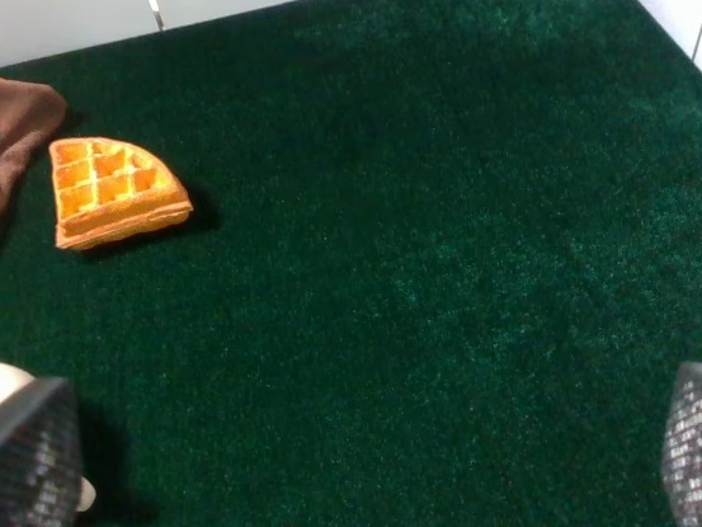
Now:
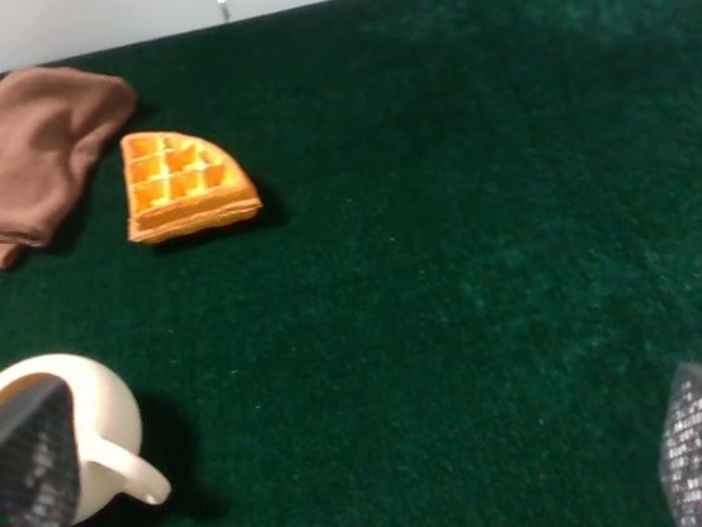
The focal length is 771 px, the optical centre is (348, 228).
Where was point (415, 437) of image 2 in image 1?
[348, 431]
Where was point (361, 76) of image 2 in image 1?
[294, 82]
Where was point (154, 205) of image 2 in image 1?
[81, 210]
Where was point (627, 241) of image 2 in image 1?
[554, 234]
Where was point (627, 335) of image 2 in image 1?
[555, 324]
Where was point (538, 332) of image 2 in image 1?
[469, 323]
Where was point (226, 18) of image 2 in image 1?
[160, 26]
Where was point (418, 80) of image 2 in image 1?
[351, 84]
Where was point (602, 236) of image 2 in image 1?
[529, 229]
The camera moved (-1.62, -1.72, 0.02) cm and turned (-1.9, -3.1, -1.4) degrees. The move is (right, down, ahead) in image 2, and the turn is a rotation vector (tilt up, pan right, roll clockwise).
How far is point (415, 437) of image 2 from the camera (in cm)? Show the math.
Same point in image 1: (348, 431)
Lens distortion: small
Corrected for the turn = (348, 431) rotated by (1.9, 3.1, 1.4) degrees = (385, 405)
Shift in y = 405 - 437 = -32 px
Pixels from centre = 405 - 228 = 177 px
Depth = (focal length · move down - pixels from centre · move ahead) / shift = (771 · (-1.72) - 177 · 0.02) / (-32) = (-1326.12 - 3.54) / (-32) = -1329.66 / (-32) = 41.6 cm
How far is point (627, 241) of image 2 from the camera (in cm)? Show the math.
Same point in image 1: (554, 234)
Lens distortion: small
Corrected for the turn = (554, 234) rotated by (1.9, 3.1, 1.4) degrees = (600, 214)
Shift in x = 600 - 627 = -27 px
Pixels from centre = 600 - 348 = 252 px
Depth = (focal length · move right - pixels from centre · move ahead) / shift = (771 · (-1.62) - 252 · 0.02) / (-27) = (-1249.02 - 5.04) / (-27) = -1254.06 / (-27) = 46.4 cm
